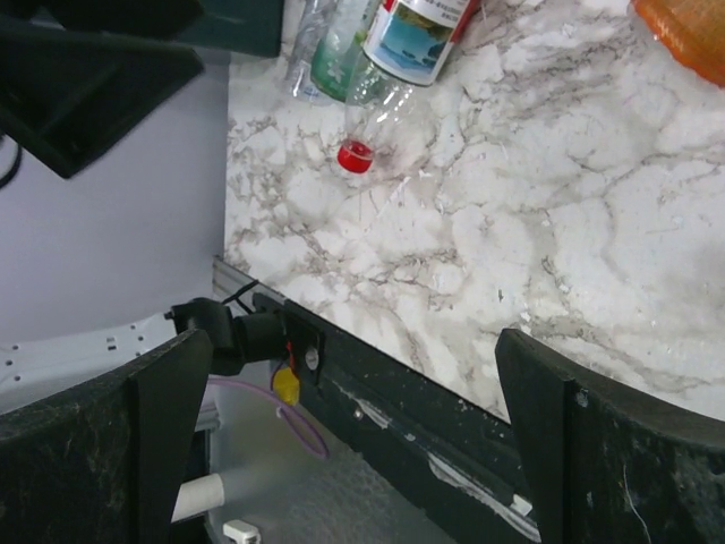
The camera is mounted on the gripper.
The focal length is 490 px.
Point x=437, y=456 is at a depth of 43.0 cm.
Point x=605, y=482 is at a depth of 8.1 cm.
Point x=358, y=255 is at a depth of 51.7 cm.
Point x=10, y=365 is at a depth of 47.2 cm.
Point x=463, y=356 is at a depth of 40.1 cm.
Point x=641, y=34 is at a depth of 27.3 cm.
